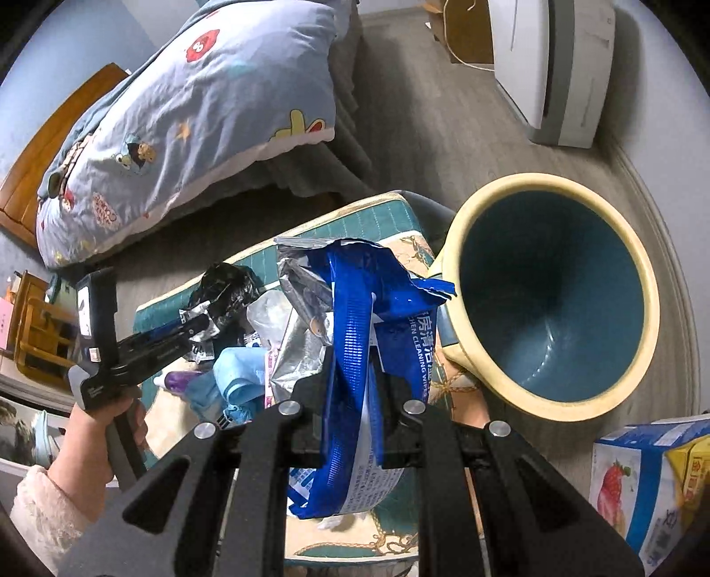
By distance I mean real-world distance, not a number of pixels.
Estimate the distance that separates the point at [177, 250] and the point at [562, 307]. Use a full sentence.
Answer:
The estimated distance from the point at [562, 307] to the point at [177, 250] is 1067 mm.
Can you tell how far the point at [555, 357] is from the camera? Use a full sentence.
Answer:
The image puts the point at [555, 357] at a depth of 373 mm.
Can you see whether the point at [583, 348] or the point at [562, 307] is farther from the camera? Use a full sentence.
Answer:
Between the point at [583, 348] and the point at [562, 307], the object deeper in the scene is the point at [562, 307].
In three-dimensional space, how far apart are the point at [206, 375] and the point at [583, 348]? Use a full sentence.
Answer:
Measured point to point, the point at [206, 375] and the point at [583, 348] are 496 mm apart.
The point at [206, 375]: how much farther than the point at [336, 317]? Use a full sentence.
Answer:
The extra depth of the point at [206, 375] over the point at [336, 317] is 146 mm.
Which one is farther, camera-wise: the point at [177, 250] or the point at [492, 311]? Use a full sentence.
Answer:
Between the point at [492, 311] and the point at [177, 250], the one that lies farther from the camera is the point at [177, 250].
